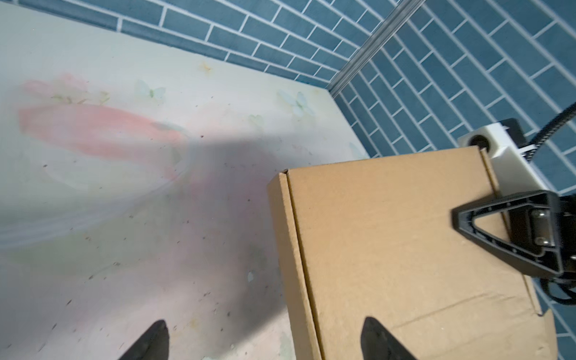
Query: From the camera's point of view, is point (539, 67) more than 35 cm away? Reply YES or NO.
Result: YES
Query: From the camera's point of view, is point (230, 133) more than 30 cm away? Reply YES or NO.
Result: YES
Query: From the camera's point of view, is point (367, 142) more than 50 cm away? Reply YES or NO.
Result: YES
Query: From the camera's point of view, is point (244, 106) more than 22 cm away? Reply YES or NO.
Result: YES
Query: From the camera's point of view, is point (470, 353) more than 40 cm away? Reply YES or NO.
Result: NO
